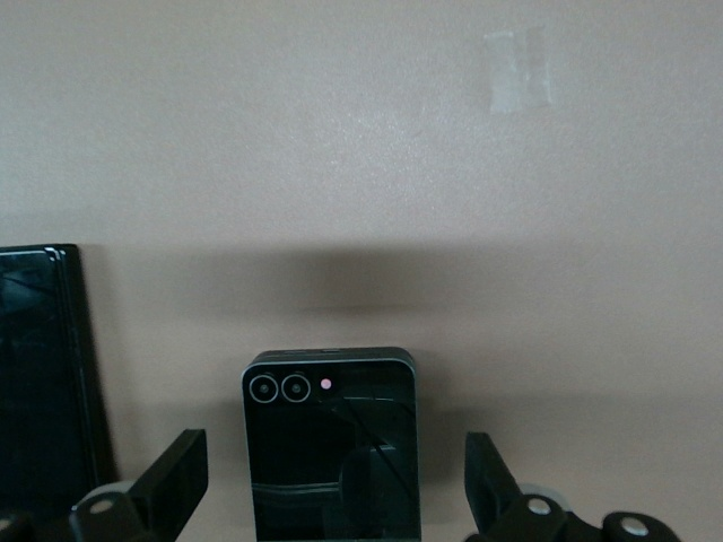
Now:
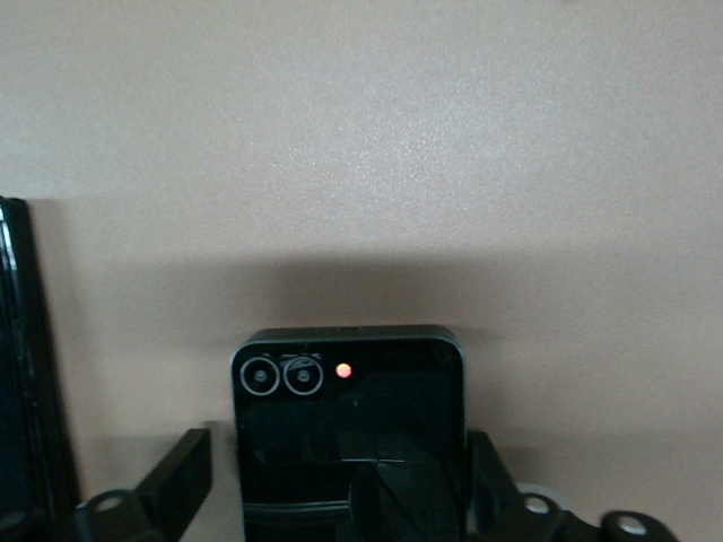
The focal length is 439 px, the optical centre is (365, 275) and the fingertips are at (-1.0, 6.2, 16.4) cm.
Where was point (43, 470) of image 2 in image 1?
[91, 450]
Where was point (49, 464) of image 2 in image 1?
[95, 446]
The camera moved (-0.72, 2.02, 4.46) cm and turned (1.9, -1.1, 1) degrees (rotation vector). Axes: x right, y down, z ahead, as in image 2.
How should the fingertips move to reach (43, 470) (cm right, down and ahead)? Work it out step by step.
Same point in image 1: (91, 450)
Lens distortion: small
Without the rotation = (91, 450) rotated by (-1.9, 1.1, -1) degrees = (102, 470)
Parallax in x = 102 - 43 = 59 px
Pixels from centre = 102 - 365 = -263 px
Depth = (focal length × move right - pixels from centre × move ahead) / parallax = (439 × (-0.72) - (-263) × 4.46) / 59 = (-316.08 - (-1172.98)) / 59 = 856.9 / 59 = 14.5 cm
Right of the camera = (x - centre x) × depth / focal length = (43 - 365) × 14.5 / 439 = -10.6 cm
Down from the camera = (y - centre y) × depth / focal length = (470 - 275) × 14.5 / 439 = 6.4 cm
From the fingertips = (right, down, depth) - fingertips = (-10.6, 6.4, 14.5) - (-1.0, 6.2, 16.4) = (-9.6, 0.2, -1.9) cm
Would closing now pinch that exact spot? no
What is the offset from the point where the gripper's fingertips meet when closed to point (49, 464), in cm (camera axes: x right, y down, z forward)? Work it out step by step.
Same point in image 1: (95, 446)
Lens distortion: small
Without the rotation = (95, 446) rotated by (-1.9, 1.1, -1) degrees = (106, 466)
Parallax in x = 106 - 49 = 57 px
Pixels from centre = 106 - 365 = -259 px
Depth = (focal length × move right - pixels from centre × move ahead) / parallax = (439 × (-0.72) - (-259) × 4.46) / 57 = (-316.08 - (-1155.14)) / 57 = 839.06 / 57 = 14.7 cm
Right of the camera = (x - centre x) × depth / focal length = (49 - 365) × 14.7 / 439 = -10.6 cm
Down from the camera = (y - centre y) × depth / focal length = (464 - 275) × 14.7 / 439 = 6.3 cm
From the fingertips = (right, down, depth) - fingertips = (-10.6, 6.3, 14.7) - (-1.0, 6.2, 16.4) = (-9.6, 0.1, -1.7) cm
Would closing now pinch that exact spot? no
